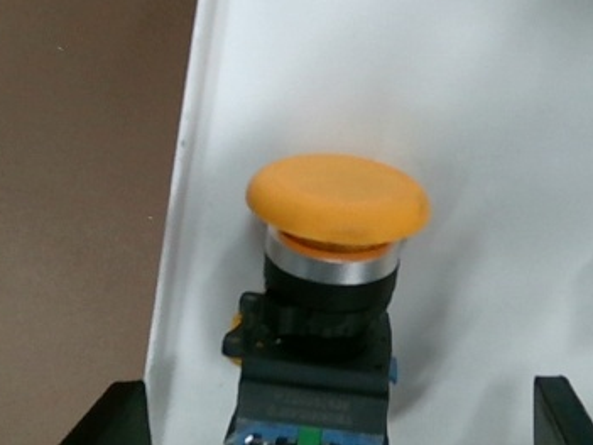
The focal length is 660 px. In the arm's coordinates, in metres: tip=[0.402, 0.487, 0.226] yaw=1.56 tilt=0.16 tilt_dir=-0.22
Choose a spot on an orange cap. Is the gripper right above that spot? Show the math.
Orange cap: pixel (343, 200)
Spot straight below the gripper: (341, 389)
Error right in the picture ≈ 0.003 m
Error up in the picture ≈ 0.057 m
Picture right, in the arm's axes = (cos(yaw), sin(yaw)) = (cos(1.56), sin(1.56)) = (0.011, 1.000)
Picture up, in the arm's axes = (-sin(yaw), cos(yaw)) = (-1.000, 0.011)
Move = error right · picture right + error up · picture up = 0.003 · (0.011, 1.000) + 0.057 · (-1.000, 0.011) = (-0.057, 0.004) m
New position = tip + move = (0.402, 0.487) + (-0.057, 0.004) = (0.345, 0.491) m
Length of the move = √((-0.057)² + 0.004²) = 0.057 m
Lined up (within 0.02 m)? 0.057 ≥ 0.02, so no
